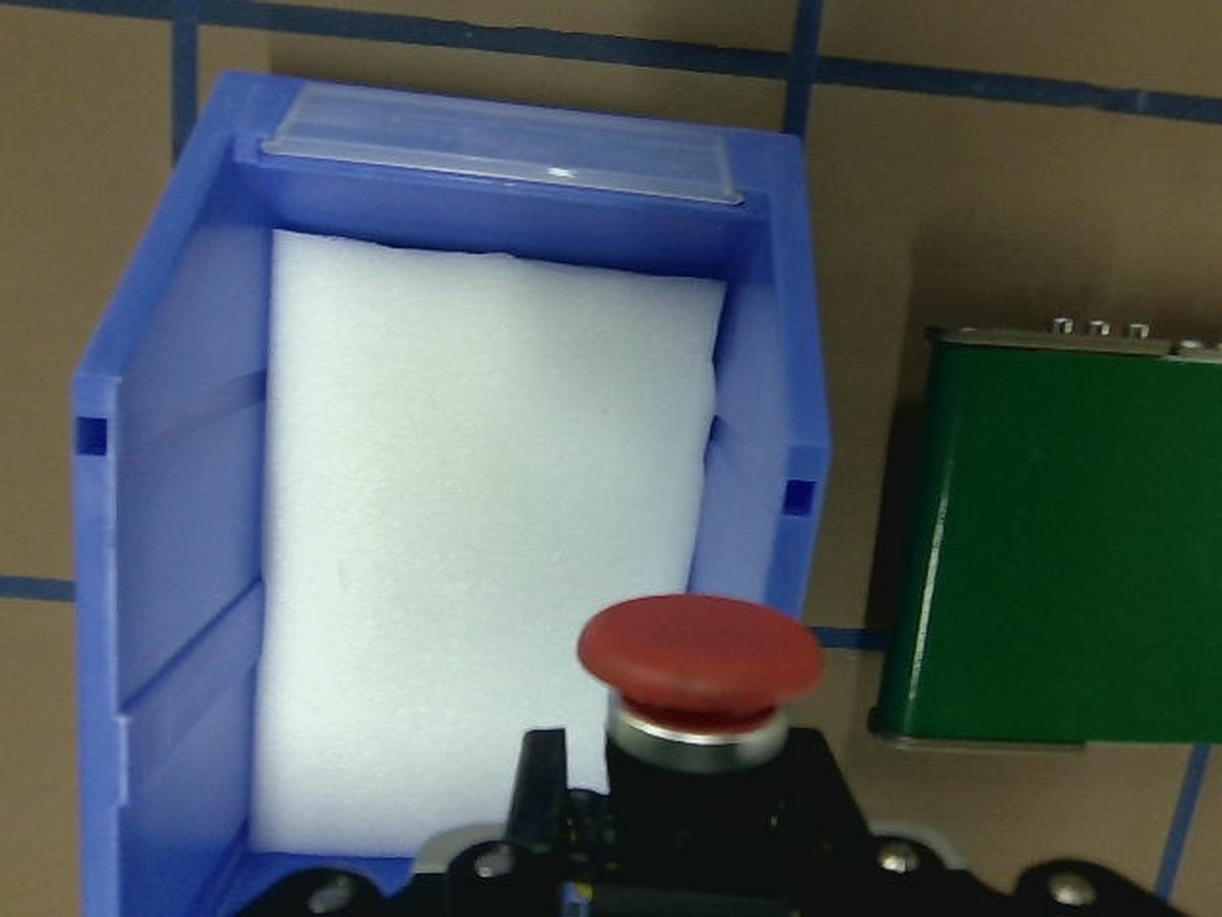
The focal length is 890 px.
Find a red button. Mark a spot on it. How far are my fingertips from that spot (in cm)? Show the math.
Where the fingertips would meet: at (684, 779), depth ≈ 16.0 cm
Red button: at (701, 663), depth ≈ 14.2 cm
Forward = object depth − fingertip depth = 14.2 − 16.0 = -1.8 cm
Right of the fingertips ≈ 0.1 cm
Down from the fingertips ≈ -2.5 cm
Distance = √(forward² + right² + down²) = √((-1.8)² + 0.1² + (-2.5)²) = 3.1 cm
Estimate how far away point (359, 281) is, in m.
0.320
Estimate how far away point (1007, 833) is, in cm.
44.3
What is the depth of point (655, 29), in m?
0.351
